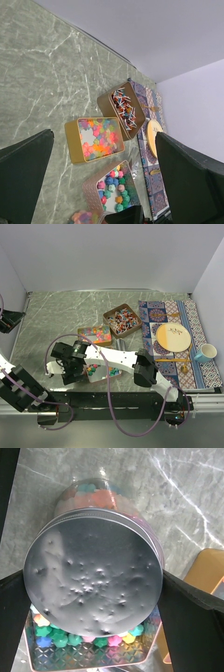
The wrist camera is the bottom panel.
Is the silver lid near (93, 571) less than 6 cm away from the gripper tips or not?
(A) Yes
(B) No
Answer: A
